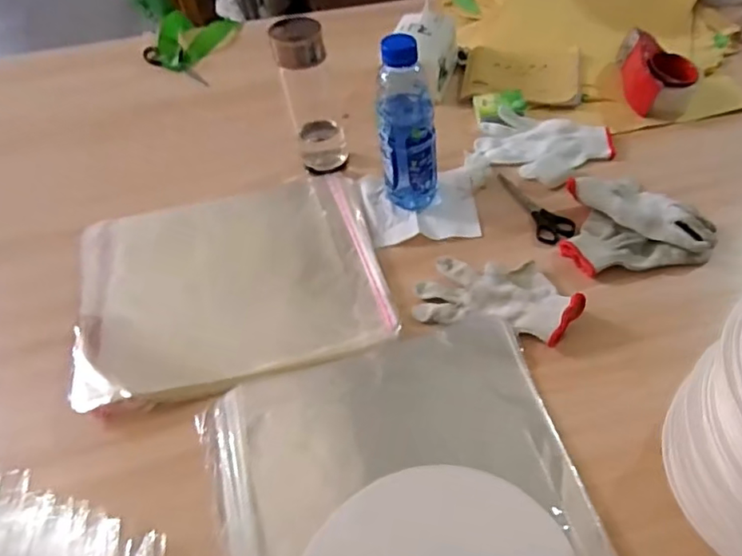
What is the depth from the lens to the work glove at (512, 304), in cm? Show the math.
Opposite edges: (420, 282), (582, 313)
Actual size across the line of sight ≈ 19.0 cm
Apparent size = √((582 − 420)² + (313 − 282)²) = 165 px
Focal length ≈ 560 px
Distance from the camera = focal length × actual size ÷ apparent size = 560 × 19.0 ÷ 165 = 64.5 cm
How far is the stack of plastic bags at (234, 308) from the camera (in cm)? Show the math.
Opposite edges: (71, 351), (386, 281)
Actual size across the line of sight ≈ 39.1 cm
Apparent size = √((386 − 71)² + (351 − 281)²) = 323 px
Distance from the camera = focal length × actual size ÷ apparent size = 560 × 39.1 ÷ 323 = 67.8 cm
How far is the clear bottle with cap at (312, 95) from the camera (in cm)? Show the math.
Opposite edges: (291, 16), (327, 173)
Actual size across the line of sight ≈ 21.5 cm
Apparent size = √((327 − 291)² + (173 − 16)²) = 161 px
Distance from the camera = focal length × actual size ÷ apparent size = 560 × 21.5 ÷ 161 = 74.8 cm
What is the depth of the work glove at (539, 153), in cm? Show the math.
Opposite edges: (478, 126), (614, 156)
Actual size across the line of sight ≈ 20.1 cm
Apparent size = √((614 − 478)² + (156 − 126)²) = 139 px
Distance from the camera = focal length × actual size ÷ apparent size = 560 × 20.1 ÷ 139 = 81.0 cm
